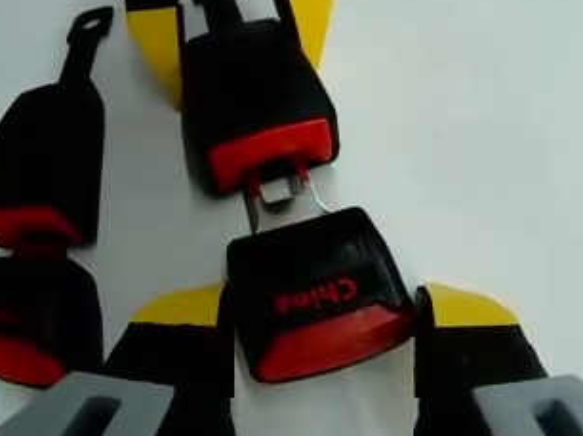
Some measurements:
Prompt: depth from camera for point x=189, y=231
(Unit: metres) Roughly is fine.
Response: Depth: 0.15 m.

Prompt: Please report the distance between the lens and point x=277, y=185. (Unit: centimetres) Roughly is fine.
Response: 14 cm from the camera.

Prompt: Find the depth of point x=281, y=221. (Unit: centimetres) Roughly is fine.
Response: That's 15 cm.

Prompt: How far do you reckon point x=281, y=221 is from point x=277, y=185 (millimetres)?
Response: Around 14 mm.

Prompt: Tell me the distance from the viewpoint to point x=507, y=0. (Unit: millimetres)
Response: Looks like 196 mm.

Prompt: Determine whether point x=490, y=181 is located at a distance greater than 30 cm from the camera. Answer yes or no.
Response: No

